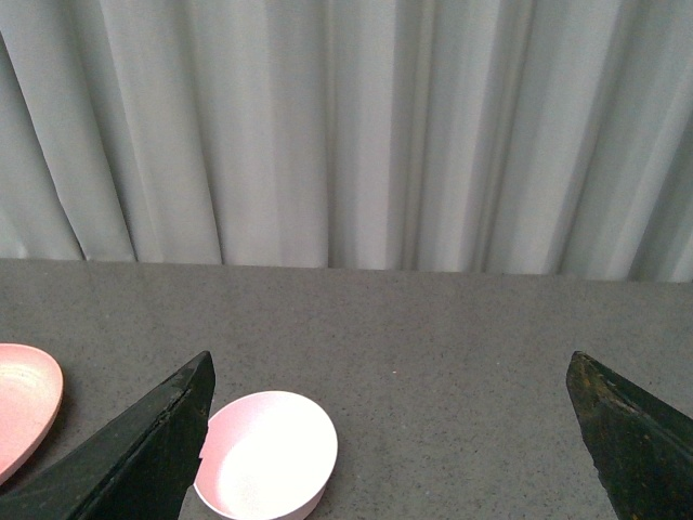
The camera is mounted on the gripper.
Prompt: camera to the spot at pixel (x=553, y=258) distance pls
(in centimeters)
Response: Somewhere near 70.5 cm.

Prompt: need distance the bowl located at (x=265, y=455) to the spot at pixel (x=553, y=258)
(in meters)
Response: Close to 0.546 m.

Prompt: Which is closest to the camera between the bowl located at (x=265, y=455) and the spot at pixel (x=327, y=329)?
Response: The bowl located at (x=265, y=455) is the nearer one.

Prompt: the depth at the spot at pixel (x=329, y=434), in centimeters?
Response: Maybe 38.5 cm.

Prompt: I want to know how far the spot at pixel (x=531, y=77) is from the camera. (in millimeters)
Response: 591 mm, roughly.

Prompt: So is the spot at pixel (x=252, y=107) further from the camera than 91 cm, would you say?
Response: no

